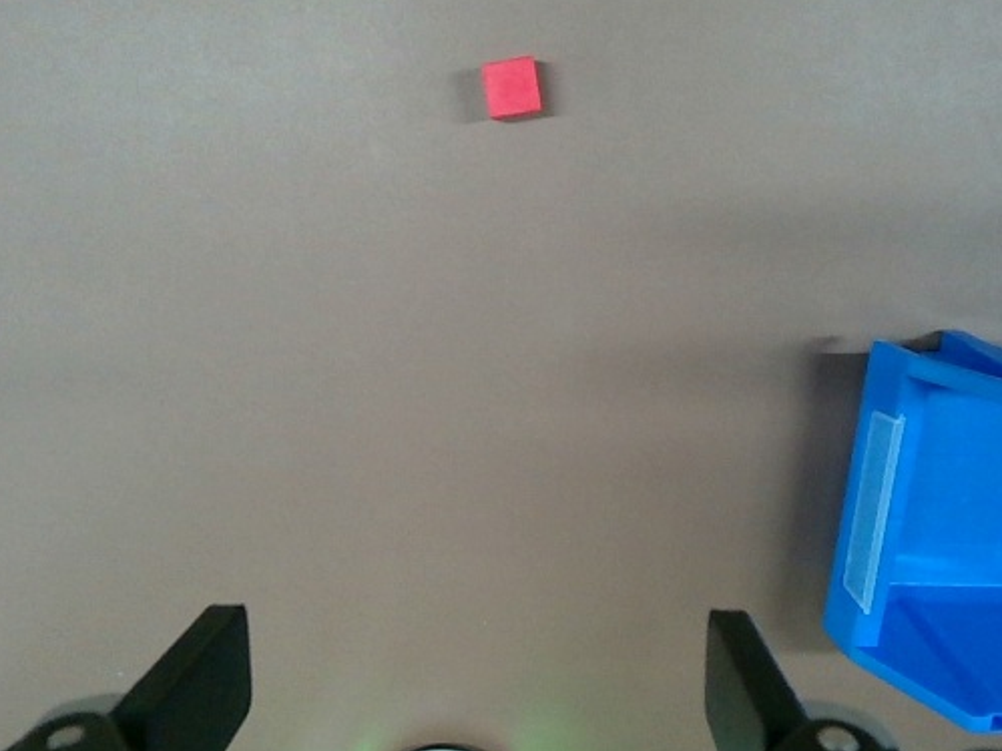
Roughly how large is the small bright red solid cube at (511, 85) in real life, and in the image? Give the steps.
Real span ≈ 3.6 cm
Edges: (507, 61), (516, 116)
Span in the image = sqrt((516 - 507)^2 + (116 - 61)^2) = 56 px
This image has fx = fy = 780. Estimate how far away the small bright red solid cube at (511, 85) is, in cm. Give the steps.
Depth = focal length * real span / span in the image = 780 * 3.6 / 56 = 50.1 cm
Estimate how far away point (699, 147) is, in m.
0.545
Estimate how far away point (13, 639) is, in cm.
66.0
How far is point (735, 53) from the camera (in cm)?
52.8
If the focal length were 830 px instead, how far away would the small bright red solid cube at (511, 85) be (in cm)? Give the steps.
Depth = focal length * real span / span in the image = 830 * 3.6 / 56 = 53.4 cm
